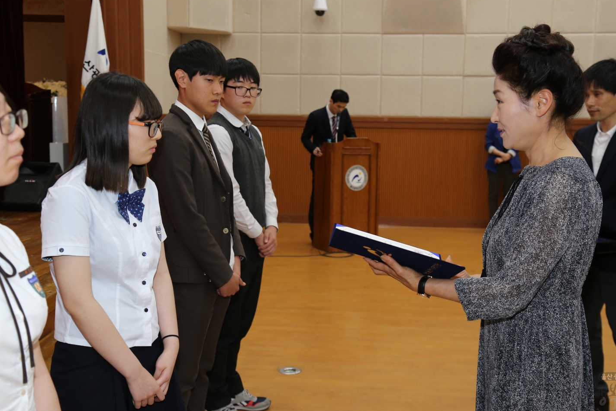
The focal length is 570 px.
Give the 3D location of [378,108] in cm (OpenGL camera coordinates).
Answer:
(90, 124, -720)

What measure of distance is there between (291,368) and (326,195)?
2.86m

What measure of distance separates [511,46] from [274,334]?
8.46 feet

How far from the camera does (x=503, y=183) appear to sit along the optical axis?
22.4 ft

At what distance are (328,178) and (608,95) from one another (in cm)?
341

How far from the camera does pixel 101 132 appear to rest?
4.65 ft

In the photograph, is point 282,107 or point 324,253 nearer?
point 324,253

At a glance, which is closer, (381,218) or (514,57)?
(514,57)

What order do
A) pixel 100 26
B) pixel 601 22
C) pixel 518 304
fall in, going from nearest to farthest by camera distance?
pixel 518 304, pixel 100 26, pixel 601 22

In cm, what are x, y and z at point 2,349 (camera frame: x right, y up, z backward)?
(-50, -23, -93)

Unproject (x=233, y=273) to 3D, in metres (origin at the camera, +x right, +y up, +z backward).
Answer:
(-0.28, -0.26, -2.13)

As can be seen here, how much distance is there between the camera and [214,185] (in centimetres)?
206

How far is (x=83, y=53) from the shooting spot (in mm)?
5424

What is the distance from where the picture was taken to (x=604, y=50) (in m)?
6.79

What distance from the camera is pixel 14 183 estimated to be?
17.9 feet

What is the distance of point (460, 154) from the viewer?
23.5 feet

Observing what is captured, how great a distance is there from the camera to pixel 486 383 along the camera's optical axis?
154 cm

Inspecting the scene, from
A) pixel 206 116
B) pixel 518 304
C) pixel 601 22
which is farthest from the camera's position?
pixel 601 22

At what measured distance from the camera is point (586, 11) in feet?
22.3

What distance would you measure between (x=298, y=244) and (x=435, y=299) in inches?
85.9

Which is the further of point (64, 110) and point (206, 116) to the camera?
point (64, 110)

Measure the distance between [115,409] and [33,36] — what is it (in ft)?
32.1

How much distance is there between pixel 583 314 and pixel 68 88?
17.0 ft
